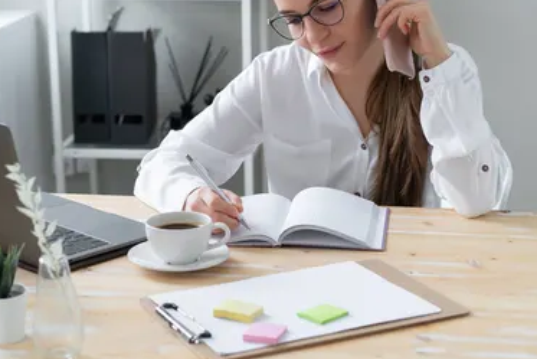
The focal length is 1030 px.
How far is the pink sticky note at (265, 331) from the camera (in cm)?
119.9
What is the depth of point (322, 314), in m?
1.255
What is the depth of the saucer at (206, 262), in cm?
145.8
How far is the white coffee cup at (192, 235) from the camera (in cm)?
143.3
